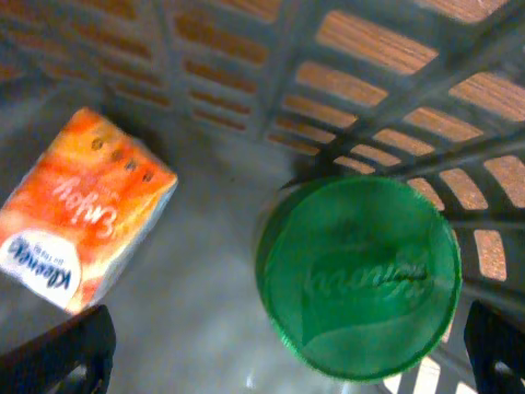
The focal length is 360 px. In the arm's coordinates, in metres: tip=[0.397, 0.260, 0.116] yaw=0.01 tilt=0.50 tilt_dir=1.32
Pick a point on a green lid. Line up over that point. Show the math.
Green lid: at (357, 278)
Spot straight below the gripper: (279, 303)
Error right in the image ≈ 0.024 m
Error up in the image ≈ 0.008 m
Image right, in the arm's axes = (cos(yaw), sin(yaw)) = (cos(0.01), sin(0.01)) = (1.000, 0.010)
Image up, in the arm's axes = (-sin(yaw), cos(yaw)) = (-0.010, 1.000)
Move = error right * image right + error up * image up = 0.024 * (1.000, 0.010) + 0.008 * (-0.010, 1.000) = (0.024, 0.008) m
Target = tip + move = (0.397, 0.260) + (0.024, 0.008) = (0.421, 0.268) m
Distance to move = sqrt(0.024^2 + 0.008^2) = 0.025 m
Lined up before the move (within 0.02 m)? 0.025 >= 0.02, so no
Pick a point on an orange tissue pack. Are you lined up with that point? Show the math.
Orange tissue pack: at (79, 219)
Spot straight below the gripper: (279, 303)
Error right in the image ≈ -0.082 m
Error up in the image ≈ 0.025 m
Image right, in the arm's axes = (cos(yaw), sin(yaw)) = (cos(0.01), sin(0.01)) = (1.000, 0.010)
Image up, in the arm's axes = (-sin(yaw), cos(yaw)) = (-0.010, 1.000)
Move = error right * image right + error up * image up = -0.082 * (1.000, 0.010) + 0.025 * (-0.010, 1.000) = (-0.082, 0.024) m
Target = tip + move = (0.397, 0.260) + (-0.082, 0.024) = (0.315, 0.284) m
Distance to move = sqrt((-0.082)^2 + 0.024^2) = 0.085 m
Lined up (within 0.02 m)? 0.085 >= 0.02, so no
